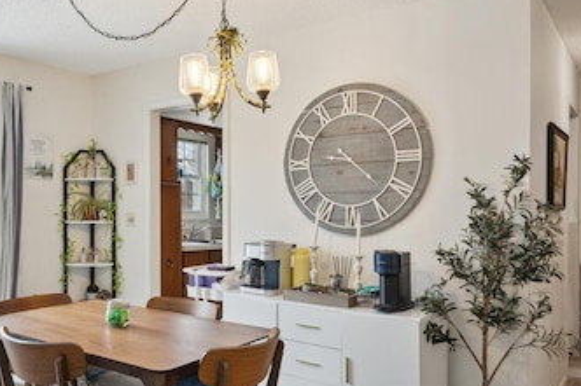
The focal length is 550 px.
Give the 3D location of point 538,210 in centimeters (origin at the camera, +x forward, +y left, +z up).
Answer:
(299, -120, -10)

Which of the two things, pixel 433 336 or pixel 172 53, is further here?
pixel 172 53

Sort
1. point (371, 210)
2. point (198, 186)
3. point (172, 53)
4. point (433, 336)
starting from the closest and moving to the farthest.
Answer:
1. point (433, 336)
2. point (371, 210)
3. point (172, 53)
4. point (198, 186)

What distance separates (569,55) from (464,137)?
1877 mm

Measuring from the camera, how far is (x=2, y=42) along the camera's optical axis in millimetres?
3895

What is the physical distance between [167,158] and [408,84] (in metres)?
2.27

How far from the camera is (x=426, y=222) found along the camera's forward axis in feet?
11.1

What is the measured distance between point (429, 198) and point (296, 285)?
0.94 m

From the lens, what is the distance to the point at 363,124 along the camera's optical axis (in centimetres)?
358

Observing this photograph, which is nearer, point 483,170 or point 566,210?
point 483,170

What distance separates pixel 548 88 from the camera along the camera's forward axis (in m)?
3.67

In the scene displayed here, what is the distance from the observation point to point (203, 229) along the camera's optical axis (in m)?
6.34

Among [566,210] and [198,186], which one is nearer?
[566,210]

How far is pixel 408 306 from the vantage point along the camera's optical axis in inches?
124

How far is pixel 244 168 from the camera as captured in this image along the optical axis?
158 inches

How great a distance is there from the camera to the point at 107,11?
338cm

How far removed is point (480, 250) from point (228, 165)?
5.94 feet

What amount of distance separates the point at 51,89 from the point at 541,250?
3878 mm

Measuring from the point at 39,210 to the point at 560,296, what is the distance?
161 inches

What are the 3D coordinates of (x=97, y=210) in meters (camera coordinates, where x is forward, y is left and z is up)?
(4.70, 1.72, -0.15)

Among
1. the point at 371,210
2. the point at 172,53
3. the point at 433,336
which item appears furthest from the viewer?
the point at 172,53

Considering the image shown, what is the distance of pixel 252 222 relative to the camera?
396 centimetres

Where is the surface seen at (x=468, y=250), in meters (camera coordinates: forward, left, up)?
(3.17, -0.94, -0.32)
